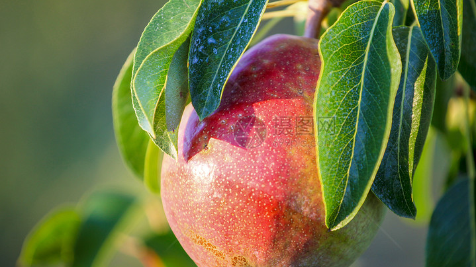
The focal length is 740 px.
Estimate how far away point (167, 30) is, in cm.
23.4
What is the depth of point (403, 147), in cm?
22.9
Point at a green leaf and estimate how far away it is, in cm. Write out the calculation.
Pixel: (354, 105)
Edge pixels: (338, 228), (368, 0)
Size in the image = sqrt((368 - 338)**2 + (228 - 0)**2) = 230 px
True size ~ 6.8 cm
Distance = focal length * true size / size in the image = 740 * 6.8 / 230 = 21.9 cm
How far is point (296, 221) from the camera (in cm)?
23.2
